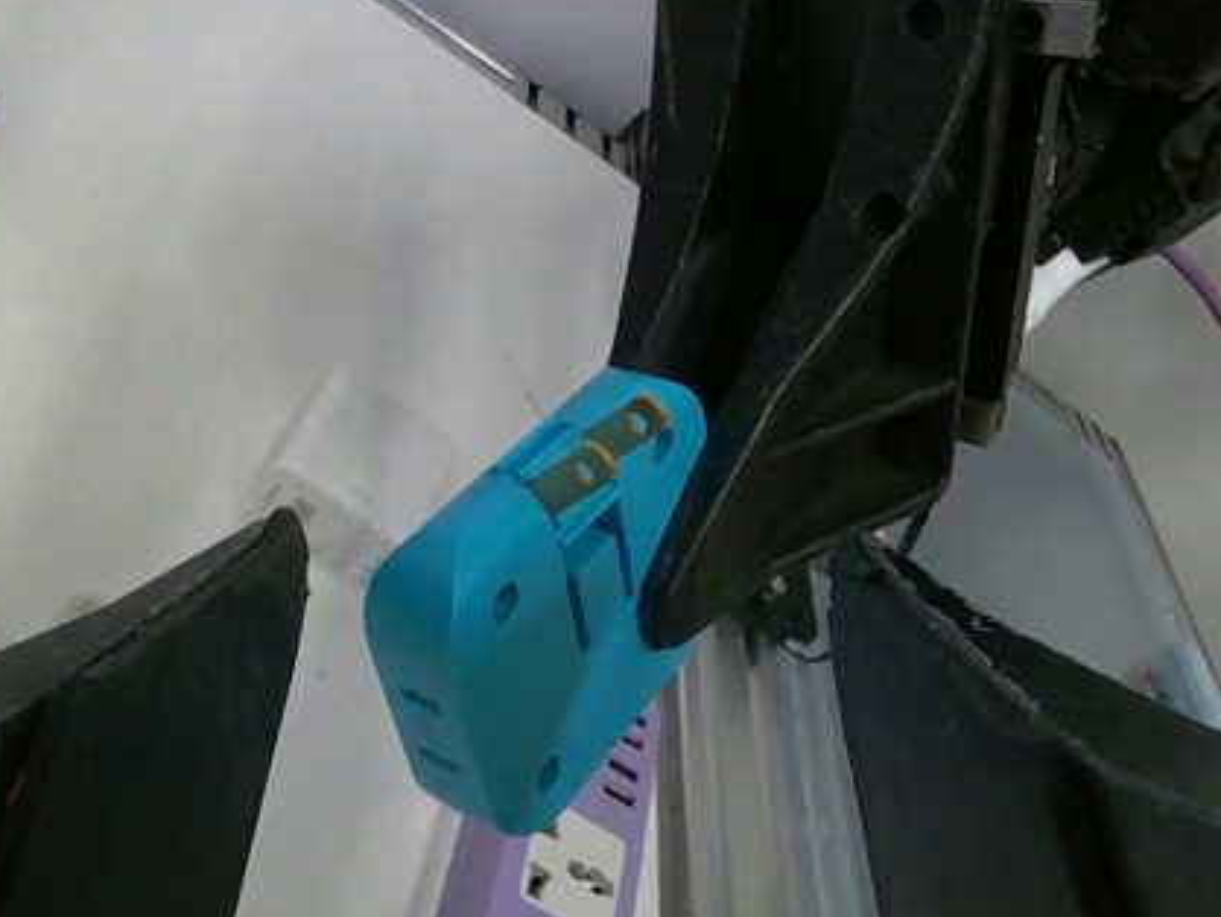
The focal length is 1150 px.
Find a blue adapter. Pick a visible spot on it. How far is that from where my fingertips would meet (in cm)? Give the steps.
Where the fingertips would meet: at (563, 552), depth ≈ 14.9 cm
Blue adapter: at (518, 670), depth ≈ 15.8 cm
Forward = object depth - fingertip depth = 15.8 - 14.9 = 0.9 cm
Right of the fingertips ≈ -0.7 cm
Down from the fingertips ≈ 1.7 cm
Total distance = √(forward² + right² + down²) = √(0.9² + (-0.7)² + 1.7²) = 2.0 cm
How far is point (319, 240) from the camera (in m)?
0.470
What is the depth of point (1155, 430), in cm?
108.9
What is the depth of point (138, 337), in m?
0.380
